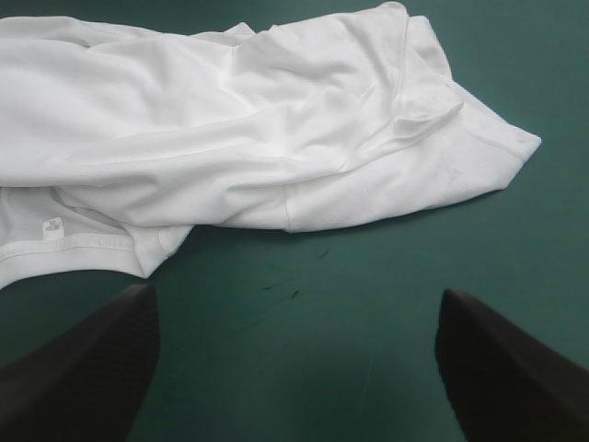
pixel [316, 175] depth from viewpoint	300 mm
3D distance between pixel [201, 185] and pixel [81, 65]	158 mm
pixel [81, 65] vs pixel [201, 185] closest	Pixel [201, 185]
